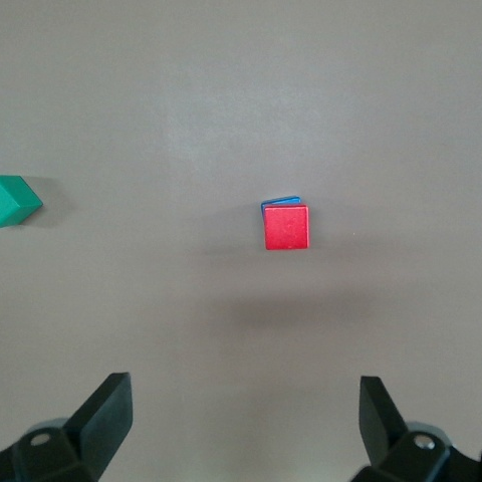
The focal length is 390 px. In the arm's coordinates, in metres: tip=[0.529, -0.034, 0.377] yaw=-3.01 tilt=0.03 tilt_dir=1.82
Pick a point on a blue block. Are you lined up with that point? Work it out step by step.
Blue block: pixel (293, 200)
Spot straight below the gripper: (263, 247)
Gap right in the image ≈ 0.039 m
Gap up in the image ≈ 0.066 m
Image right, in the arm's axes = (cos(yaw), sin(yaw)) = (cos(-3.01), sin(-3.01)) = (-0.991, -0.131)
Image up, in the arm's axes = (-sin(yaw), cos(yaw)) = (0.131, -0.991)
Move = gap right * image right + gap up * image up = 0.039 * (-0.991, -0.131) + 0.066 * (0.131, -0.991) = (-0.030, -0.071) m
New position = tip + move = (0.529, -0.034) + (-0.030, -0.071) = (0.499, -0.105) m
Length of the move = sqrt((-0.030)^2 + (-0.071)^2) = 0.077 m
Lined up (within 0.02 m)? 0.077 >= 0.02, so no
